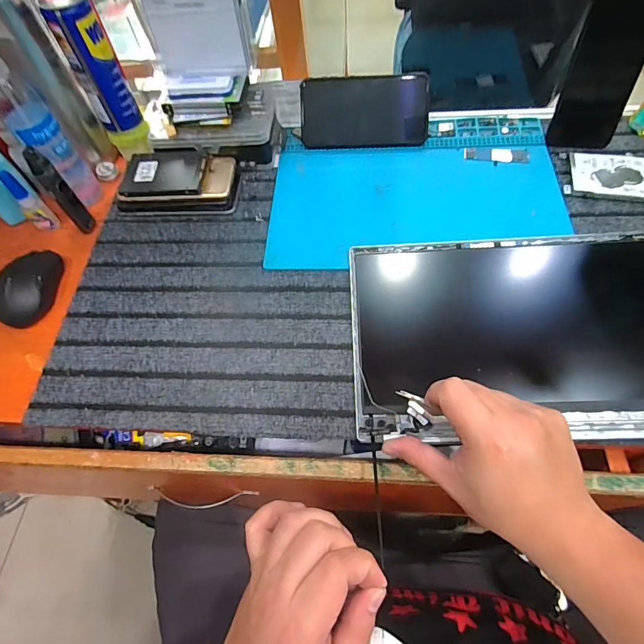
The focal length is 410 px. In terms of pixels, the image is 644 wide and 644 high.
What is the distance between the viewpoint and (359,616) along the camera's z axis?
25.9 centimetres

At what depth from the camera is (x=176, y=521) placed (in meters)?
0.545

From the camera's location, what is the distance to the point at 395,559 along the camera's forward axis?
507 mm

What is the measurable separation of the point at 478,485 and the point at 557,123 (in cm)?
47.1

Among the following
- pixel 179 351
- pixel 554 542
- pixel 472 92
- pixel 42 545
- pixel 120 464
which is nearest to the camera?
pixel 554 542

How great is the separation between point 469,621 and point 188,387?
33.2cm

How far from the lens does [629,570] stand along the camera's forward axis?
0.852 feet

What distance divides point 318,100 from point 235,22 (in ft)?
0.400

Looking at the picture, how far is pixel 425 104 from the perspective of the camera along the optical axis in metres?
0.521

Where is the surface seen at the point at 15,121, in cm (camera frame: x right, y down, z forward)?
(-33.5, -21.7, 46.2)

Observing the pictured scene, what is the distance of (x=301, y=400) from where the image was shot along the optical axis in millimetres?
389

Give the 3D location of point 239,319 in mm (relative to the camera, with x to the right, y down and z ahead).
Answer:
(-89, -2, 442)

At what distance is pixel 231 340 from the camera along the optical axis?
1.407 feet

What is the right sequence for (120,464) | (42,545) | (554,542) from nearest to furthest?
(554,542) < (120,464) < (42,545)

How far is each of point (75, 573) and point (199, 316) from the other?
101.8cm

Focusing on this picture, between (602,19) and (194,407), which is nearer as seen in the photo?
(194,407)

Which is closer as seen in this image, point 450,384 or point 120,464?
point 450,384

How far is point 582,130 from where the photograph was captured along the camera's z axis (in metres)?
0.519

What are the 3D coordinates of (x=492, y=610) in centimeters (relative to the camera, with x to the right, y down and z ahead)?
(15.7, 26.6, 36.3)

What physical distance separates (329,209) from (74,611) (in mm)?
1172

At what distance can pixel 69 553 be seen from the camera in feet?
3.443

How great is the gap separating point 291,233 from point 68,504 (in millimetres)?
1084
